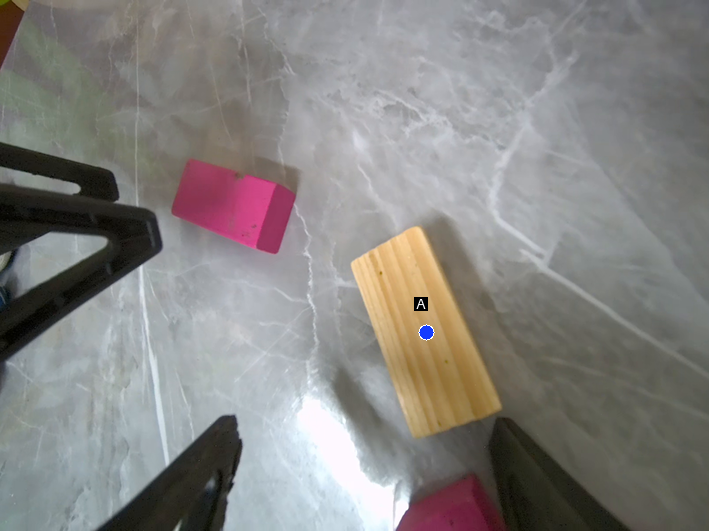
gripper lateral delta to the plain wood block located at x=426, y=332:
Right: 1.9 cm
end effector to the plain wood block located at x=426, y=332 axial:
1.7 cm
